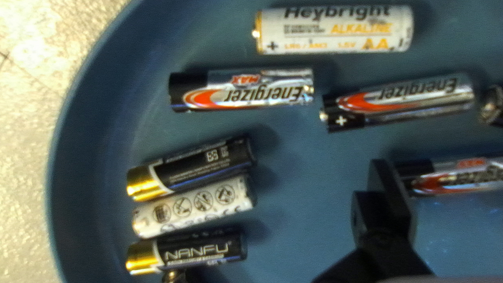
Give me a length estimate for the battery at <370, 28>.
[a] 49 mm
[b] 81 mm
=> [a]
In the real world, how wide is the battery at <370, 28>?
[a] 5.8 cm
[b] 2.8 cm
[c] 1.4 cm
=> [c]
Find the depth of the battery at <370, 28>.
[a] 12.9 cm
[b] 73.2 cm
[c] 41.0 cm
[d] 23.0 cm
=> [a]
